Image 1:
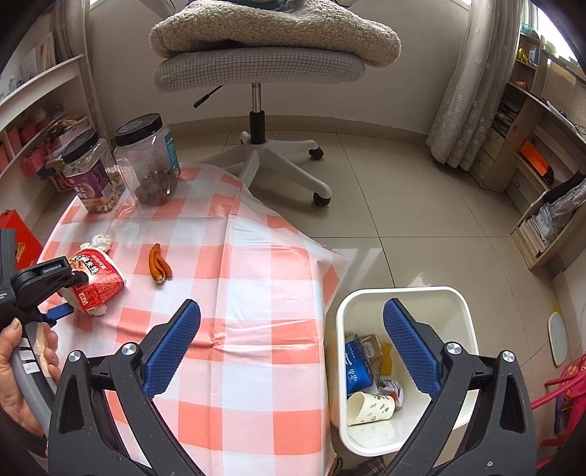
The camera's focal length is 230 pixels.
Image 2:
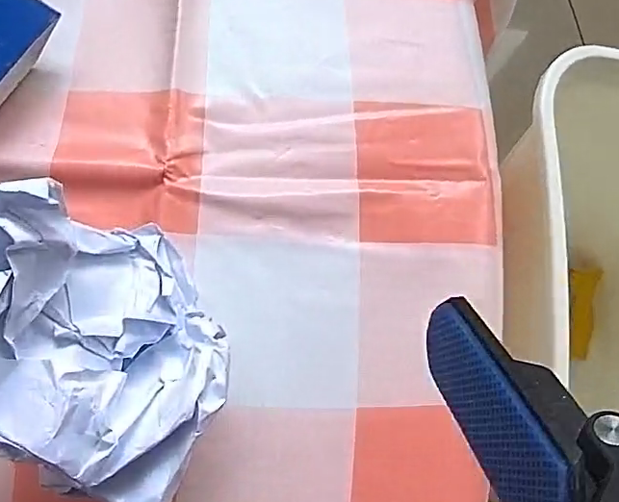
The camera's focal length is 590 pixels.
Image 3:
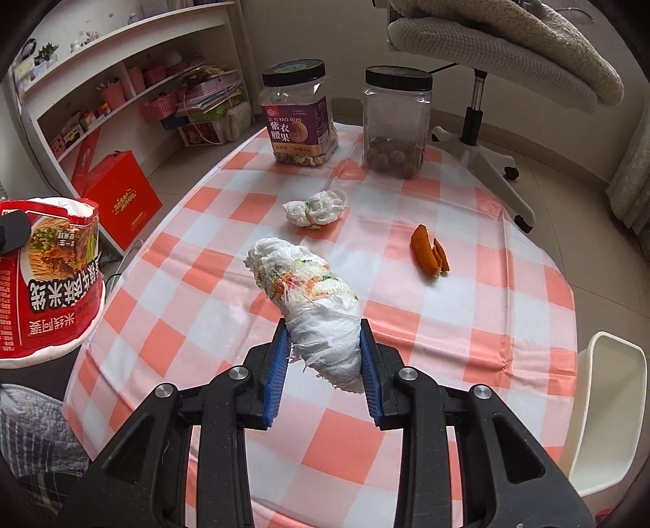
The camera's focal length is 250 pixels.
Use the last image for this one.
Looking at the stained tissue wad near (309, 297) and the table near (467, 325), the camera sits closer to the stained tissue wad.
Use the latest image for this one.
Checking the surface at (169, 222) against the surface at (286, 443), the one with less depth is the surface at (286, 443).
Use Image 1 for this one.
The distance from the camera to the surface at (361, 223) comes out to 0.743 m.
